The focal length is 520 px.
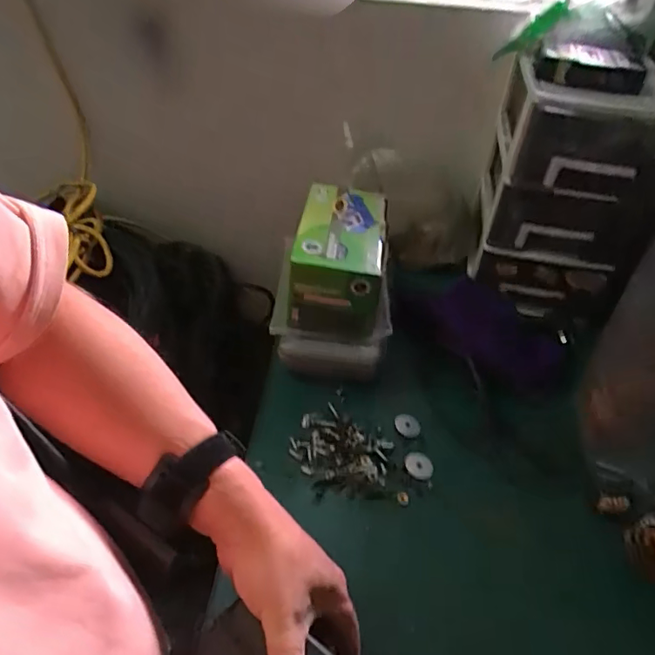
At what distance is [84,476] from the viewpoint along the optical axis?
364 millimetres

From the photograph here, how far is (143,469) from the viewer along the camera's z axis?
13.36 inches

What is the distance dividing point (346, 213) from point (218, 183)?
0.53 meters

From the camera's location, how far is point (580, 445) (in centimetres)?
55.9

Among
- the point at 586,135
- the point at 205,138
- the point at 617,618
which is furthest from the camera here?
the point at 205,138

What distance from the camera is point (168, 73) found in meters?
0.88

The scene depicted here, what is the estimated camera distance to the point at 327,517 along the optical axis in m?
0.50

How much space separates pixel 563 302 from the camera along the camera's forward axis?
0.72 meters

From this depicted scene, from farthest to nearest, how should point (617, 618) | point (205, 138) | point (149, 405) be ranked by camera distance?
1. point (205, 138)
2. point (617, 618)
3. point (149, 405)

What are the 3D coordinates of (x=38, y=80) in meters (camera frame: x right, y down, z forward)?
(-0.435, -0.372, 0.779)

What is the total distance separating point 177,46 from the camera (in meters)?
0.81

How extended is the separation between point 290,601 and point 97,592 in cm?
11.4

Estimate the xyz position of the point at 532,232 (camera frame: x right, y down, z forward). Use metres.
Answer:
(0.258, -0.120, 0.651)

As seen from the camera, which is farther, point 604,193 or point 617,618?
point 604,193

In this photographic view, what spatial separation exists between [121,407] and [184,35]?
0.67 metres

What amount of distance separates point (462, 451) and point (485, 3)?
0.60 meters

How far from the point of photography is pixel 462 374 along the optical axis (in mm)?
603

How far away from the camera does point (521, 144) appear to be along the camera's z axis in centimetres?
60.0

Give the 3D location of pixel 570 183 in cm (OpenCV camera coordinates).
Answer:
(27.6, -16.3, 58.6)

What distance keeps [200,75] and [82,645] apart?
0.83m

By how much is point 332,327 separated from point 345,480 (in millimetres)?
180

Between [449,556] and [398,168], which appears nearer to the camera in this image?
[449,556]

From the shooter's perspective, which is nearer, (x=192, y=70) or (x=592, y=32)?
(x=592, y=32)
